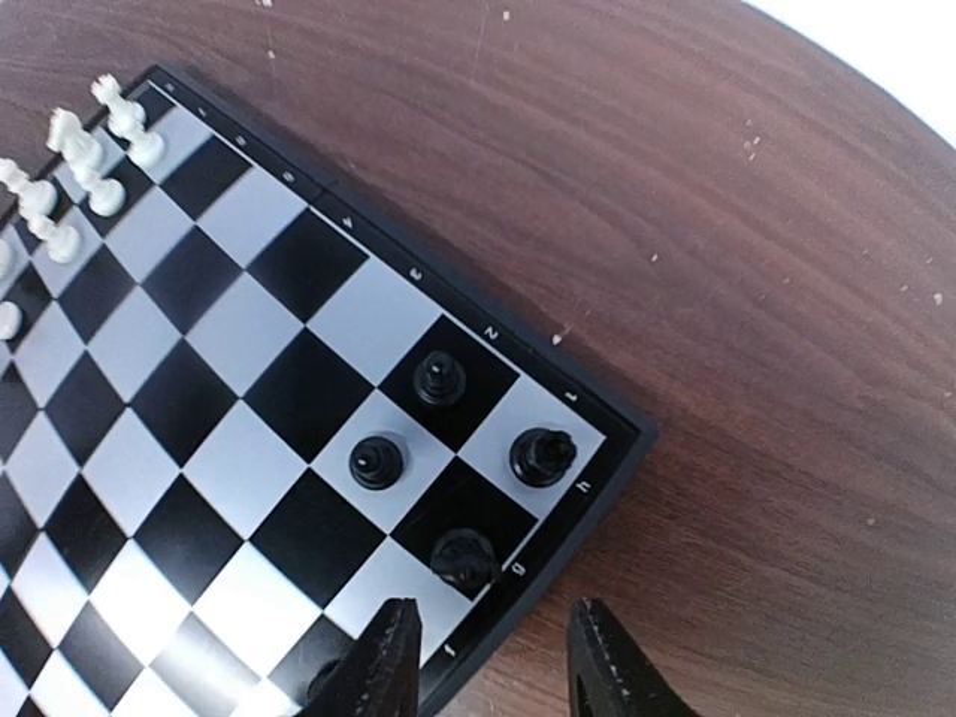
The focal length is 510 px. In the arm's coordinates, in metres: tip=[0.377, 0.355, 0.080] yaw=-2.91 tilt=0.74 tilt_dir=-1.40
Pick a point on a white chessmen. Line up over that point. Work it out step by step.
White chessmen: pixel (127, 115)
Going straight down, the gripper lands at: (484, 593)
Error right in the picture ≈ -0.156 m
Error up in the picture ≈ 0.179 m
Picture right, in the arm's axes = (cos(yaw), sin(yaw)) = (cos(-2.91), sin(-2.91)) = (-0.973, -0.230)
Picture up, in the arm's axes = (-sin(yaw), cos(yaw)) = (0.230, -0.973)
Move = error right × picture right + error up × picture up = -0.156 × (-0.973, -0.230) + 0.179 × (0.230, -0.973) = (0.193, -0.138) m
New position = tip + move = (0.377, 0.355) + (0.193, -0.138) = (0.570, 0.217) m
Distance to move = √(0.193² + (-0.138)²) = 0.237 m
Lined up to begin with (within 0.02 m)? 0.237 ≥ 0.02, so no
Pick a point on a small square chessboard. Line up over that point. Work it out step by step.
Small square chessboard: pixel (244, 327)
Going straight down, the gripper lands at: (484, 593)
Error right in the picture ≈ -0.077 m
Error up in the picture ≈ 0.081 m
Picture right, in the arm's axes = (cos(yaw), sin(yaw)) = (cos(-2.91), sin(-2.91)) = (-0.973, -0.230)
Picture up, in the arm's axes = (-sin(yaw), cos(yaw)) = (0.230, -0.973)
Move = error right × picture right + error up × picture up = -0.077 × (-0.973, -0.230) + 0.081 × (0.230, -0.973) = (0.094, -0.061) m
New position = tip + move = (0.377, 0.355) + (0.094, -0.061) = (0.471, 0.294) m
Distance to move = √(0.094² + (-0.061)²) = 0.112 m
Lined up to begin with (within 0.02 m)? 0.112 ≥ 0.02, so no
